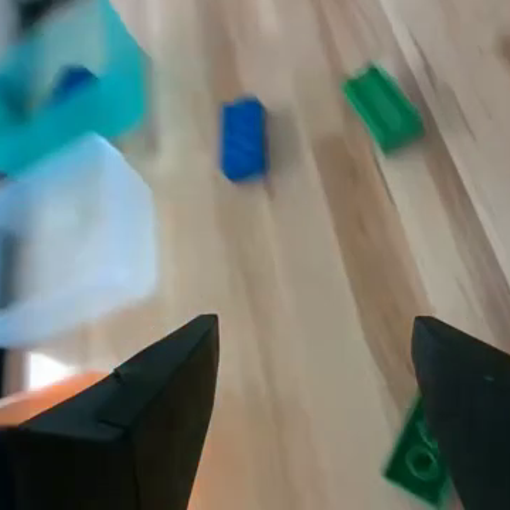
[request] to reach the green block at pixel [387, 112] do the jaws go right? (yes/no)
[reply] Yes.
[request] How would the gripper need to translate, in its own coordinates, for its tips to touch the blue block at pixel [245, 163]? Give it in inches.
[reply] Left: 1.5 inches, up: 0.2 inches and forward: 9.9 inches.
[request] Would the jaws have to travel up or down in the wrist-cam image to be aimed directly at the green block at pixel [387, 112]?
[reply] Up.
